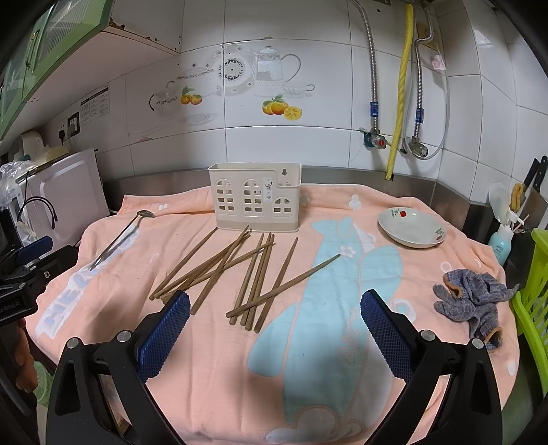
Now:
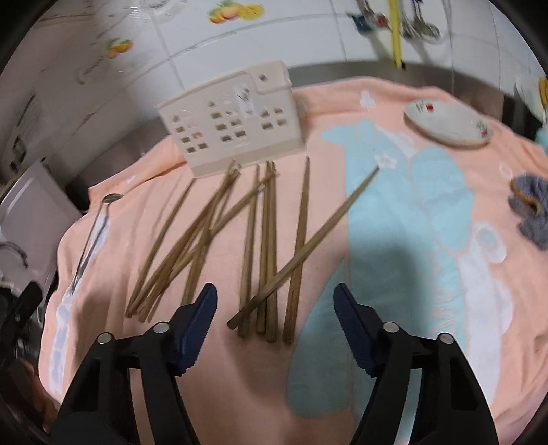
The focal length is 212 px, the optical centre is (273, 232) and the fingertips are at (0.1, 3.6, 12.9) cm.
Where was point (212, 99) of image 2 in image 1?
[247, 180]
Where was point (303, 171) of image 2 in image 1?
[291, 246]
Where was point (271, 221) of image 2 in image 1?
[262, 270]
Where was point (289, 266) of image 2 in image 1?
[266, 295]
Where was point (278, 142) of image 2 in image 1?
[281, 222]
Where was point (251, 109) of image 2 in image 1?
[270, 196]
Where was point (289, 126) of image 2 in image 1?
[291, 214]
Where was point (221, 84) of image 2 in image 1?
[256, 172]
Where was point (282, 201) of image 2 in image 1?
[272, 261]
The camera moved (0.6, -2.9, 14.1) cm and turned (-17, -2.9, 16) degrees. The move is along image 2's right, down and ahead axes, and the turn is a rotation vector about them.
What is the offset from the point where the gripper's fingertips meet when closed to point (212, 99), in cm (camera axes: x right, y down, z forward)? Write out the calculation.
Match in image 1: (247, 180)
Lens distortion: too large to triangulate
Estimated depth ≈ 22.7 cm
Right of the camera ≈ -8.0 cm
Down from the camera ≈ -17.4 cm
Offset = (right, down, depth) − fingertips = (-8.0, -17.4, 22.7) − (0.1, 3.6, 12.9) = (-8.1, -21.0, 9.8) cm
Between the fingers? no
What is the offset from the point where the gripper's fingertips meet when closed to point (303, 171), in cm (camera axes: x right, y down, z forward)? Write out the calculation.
Match in image 1: (291, 246)
Lens distortion: small
Without the rotation = (291, 246) rotated by (17, 2.9, -16) degrees = (297, 176)
Shift in x = 297 − 303 = -6 px, too small to triangulate
Estimated depth ≈ 26.7 cm
Right of the camera ≈ 3.9 cm
Down from the camera ≈ -8.1 cm
Offset = (right, down, depth) − fingertips = (3.9, -8.1, 26.7) − (0.1, 3.6, 12.9) = (3.8, -11.7, 13.8) cm
Between the fingers? no
